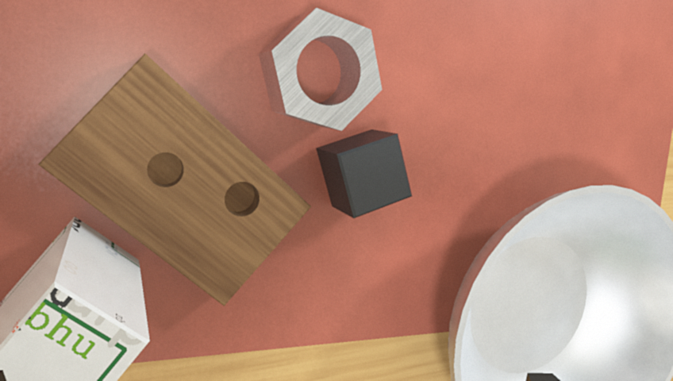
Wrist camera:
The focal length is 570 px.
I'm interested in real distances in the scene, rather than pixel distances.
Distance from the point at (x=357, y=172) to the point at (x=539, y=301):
5 inches
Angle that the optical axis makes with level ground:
67°
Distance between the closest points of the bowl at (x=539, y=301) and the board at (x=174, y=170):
3 inches
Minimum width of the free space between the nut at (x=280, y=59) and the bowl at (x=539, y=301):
3 inches
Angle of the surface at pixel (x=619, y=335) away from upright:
43°
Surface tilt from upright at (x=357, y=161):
90°
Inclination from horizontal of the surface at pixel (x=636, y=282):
51°
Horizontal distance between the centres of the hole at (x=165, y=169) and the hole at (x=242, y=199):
1 inch
